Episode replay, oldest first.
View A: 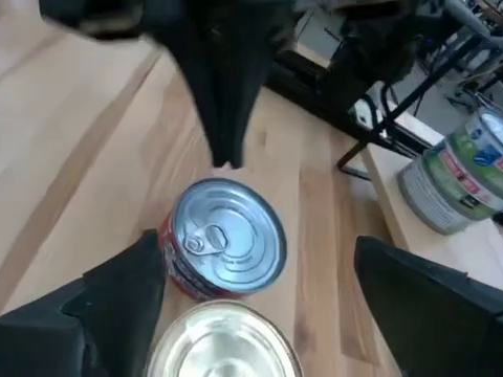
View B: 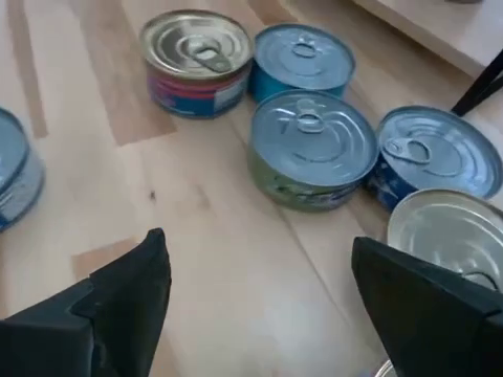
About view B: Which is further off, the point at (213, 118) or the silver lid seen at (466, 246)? The point at (213, 118), by depth.
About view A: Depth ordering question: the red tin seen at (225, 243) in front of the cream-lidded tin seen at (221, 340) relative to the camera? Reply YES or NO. NO.
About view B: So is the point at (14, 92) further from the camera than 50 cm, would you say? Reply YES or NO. NO.
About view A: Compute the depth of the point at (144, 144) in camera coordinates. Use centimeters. Its depth is about 27.0 cm.
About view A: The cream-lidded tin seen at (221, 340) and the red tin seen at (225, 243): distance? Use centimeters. The distance is about 6.2 cm.
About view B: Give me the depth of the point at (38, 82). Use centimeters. 26.6 cm from the camera.
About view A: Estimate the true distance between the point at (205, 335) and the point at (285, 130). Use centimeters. Around 26.9 cm.
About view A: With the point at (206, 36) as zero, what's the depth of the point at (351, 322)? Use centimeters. The point at (351, 322) sits 12.0 cm further back.
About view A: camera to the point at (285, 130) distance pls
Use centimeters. Estimated at 39.0 cm.
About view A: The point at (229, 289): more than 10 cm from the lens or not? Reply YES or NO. YES.
